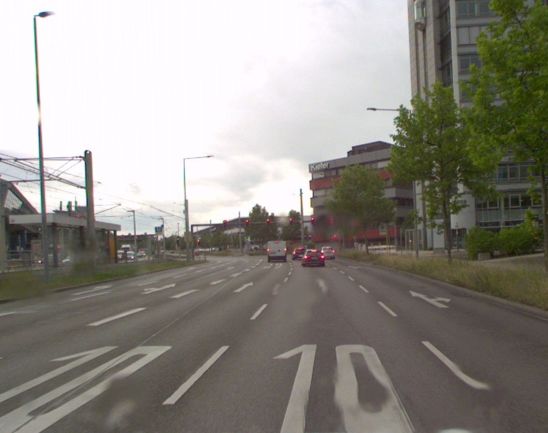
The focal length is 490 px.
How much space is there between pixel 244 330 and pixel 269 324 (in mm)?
790

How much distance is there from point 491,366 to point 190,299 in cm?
1146

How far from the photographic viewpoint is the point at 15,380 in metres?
6.32

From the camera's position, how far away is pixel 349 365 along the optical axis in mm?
6384

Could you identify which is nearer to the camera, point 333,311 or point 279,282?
point 333,311

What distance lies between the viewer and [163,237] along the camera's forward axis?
165 ft

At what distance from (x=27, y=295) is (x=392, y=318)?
13577mm

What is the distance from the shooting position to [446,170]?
2505 centimetres

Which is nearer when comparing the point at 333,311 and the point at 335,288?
the point at 333,311

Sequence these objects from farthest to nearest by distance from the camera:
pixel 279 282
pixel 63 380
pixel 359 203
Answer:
pixel 359 203 → pixel 279 282 → pixel 63 380

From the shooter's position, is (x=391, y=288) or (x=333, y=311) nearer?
(x=333, y=311)

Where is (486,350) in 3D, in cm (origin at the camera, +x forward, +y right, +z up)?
(699, 323, -199)

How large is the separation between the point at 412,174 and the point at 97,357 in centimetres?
1990

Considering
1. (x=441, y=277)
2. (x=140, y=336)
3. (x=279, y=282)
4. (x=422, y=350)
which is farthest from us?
(x=279, y=282)

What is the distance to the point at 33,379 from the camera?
6.27m

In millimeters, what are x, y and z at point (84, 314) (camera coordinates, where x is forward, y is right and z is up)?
(13033, -4824, -2530)

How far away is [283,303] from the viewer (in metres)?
14.0

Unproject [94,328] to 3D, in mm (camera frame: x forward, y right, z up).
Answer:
(10266, -3619, -2284)

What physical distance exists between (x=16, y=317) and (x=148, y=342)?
575cm

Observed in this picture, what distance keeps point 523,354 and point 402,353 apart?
67.7 inches

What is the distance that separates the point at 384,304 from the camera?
13.2 meters

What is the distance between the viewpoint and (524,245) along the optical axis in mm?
33508

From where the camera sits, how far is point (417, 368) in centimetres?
609
